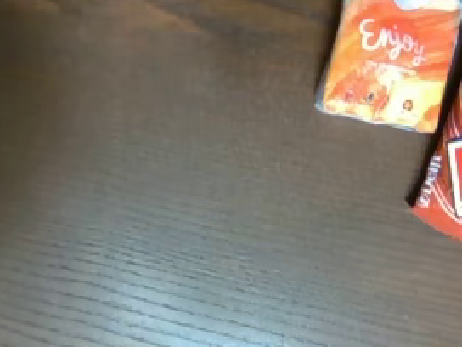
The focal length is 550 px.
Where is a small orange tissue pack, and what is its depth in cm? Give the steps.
Pixel: (391, 29)
Endpoints: (339, 20), (456, 43)
Span in pixels = √((456 - 339)² + (43 - 20)²) = 119 px
Real span ≈ 5.1 cm
Depth = focal length · real span / span in pixels = 550 · 5.1 / 119 = 23.6 cm
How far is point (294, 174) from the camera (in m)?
0.27
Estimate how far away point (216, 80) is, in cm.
26.8
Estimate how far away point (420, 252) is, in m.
0.27
